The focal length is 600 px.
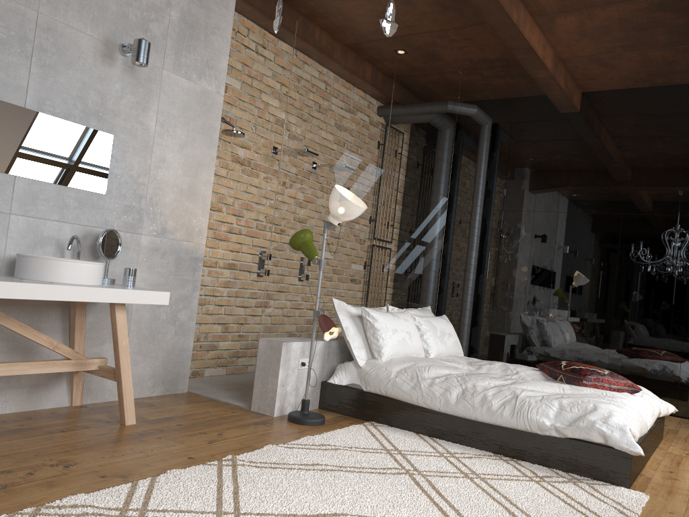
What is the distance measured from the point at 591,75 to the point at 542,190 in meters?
1.32

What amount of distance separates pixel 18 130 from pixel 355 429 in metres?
2.64

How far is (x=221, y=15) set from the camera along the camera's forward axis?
4.43 metres

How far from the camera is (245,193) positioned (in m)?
5.40

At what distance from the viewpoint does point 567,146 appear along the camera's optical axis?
673 centimetres

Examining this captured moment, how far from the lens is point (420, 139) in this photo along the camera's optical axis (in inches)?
231

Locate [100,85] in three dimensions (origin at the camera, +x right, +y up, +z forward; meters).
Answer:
(-1.49, 1.06, 3.66)

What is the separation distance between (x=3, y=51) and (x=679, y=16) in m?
4.85

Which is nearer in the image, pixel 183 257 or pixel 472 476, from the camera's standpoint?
pixel 472 476

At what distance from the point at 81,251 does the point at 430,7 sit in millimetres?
3482

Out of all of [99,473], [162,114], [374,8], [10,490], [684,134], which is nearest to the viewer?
[10,490]

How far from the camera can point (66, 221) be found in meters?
3.54

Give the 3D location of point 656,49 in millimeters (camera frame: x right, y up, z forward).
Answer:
(2832, 1897, 5419)

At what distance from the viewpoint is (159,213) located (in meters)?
4.09

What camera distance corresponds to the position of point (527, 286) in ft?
22.4

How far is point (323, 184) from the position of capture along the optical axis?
457 cm

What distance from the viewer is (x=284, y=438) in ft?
11.4

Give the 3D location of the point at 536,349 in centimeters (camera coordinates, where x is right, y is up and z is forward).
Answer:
(216, -102, 670)

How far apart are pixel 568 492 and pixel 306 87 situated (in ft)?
10.1

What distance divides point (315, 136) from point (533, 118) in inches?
141

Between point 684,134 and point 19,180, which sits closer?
point 19,180

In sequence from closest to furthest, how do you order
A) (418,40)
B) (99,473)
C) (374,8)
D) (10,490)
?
(10,490) < (99,473) < (374,8) < (418,40)
